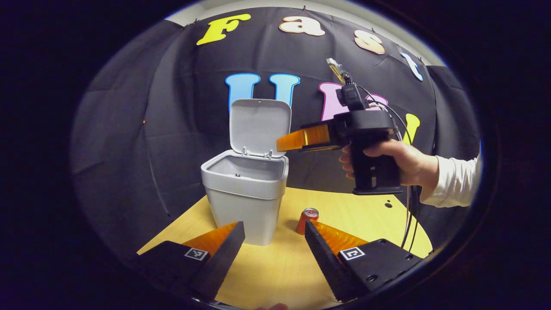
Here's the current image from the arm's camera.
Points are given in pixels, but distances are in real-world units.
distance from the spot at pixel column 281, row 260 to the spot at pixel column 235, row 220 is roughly 20.6 cm
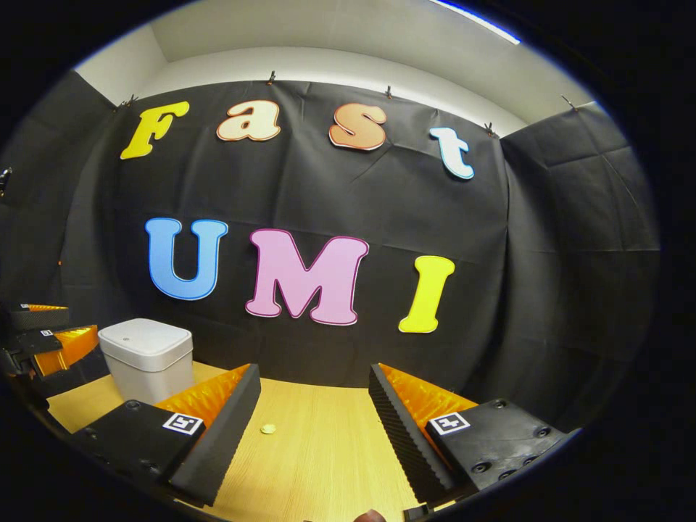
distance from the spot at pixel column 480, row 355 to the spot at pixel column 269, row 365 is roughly 101.2 cm
